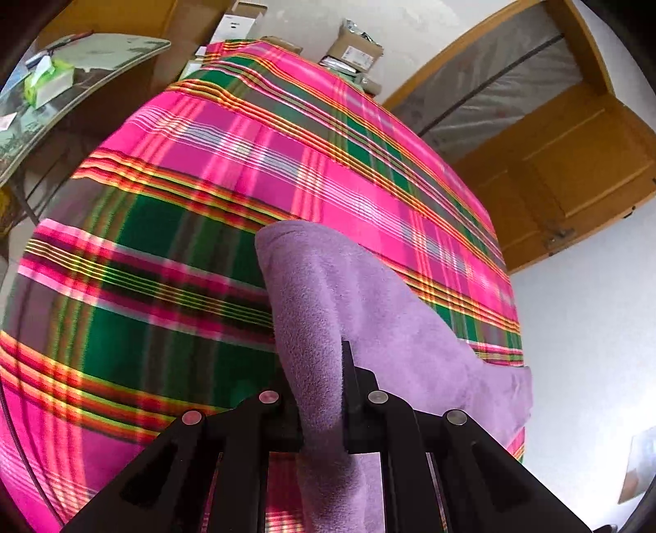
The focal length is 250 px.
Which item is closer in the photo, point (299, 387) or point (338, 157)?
point (299, 387)

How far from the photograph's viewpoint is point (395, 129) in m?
0.425

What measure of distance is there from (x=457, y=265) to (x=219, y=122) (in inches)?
14.06

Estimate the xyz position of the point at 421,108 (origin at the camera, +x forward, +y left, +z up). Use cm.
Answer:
(128.4, -62.1, 112.9)

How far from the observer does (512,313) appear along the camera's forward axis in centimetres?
46.9

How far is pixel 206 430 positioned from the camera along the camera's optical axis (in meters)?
0.064

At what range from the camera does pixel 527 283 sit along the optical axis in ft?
3.576

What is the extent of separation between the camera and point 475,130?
133.2cm

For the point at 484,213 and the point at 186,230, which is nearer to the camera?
the point at 186,230

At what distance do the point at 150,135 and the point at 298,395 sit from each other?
212 mm

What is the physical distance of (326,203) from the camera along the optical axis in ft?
0.731

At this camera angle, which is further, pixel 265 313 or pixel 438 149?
pixel 438 149

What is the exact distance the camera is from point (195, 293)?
0.134m

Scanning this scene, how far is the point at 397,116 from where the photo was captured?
1.365 meters

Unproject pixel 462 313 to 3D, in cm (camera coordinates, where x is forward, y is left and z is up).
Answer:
(30.5, -18.4, -4.2)

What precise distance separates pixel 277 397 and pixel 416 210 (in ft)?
1.023

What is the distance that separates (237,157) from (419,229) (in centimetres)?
23.5
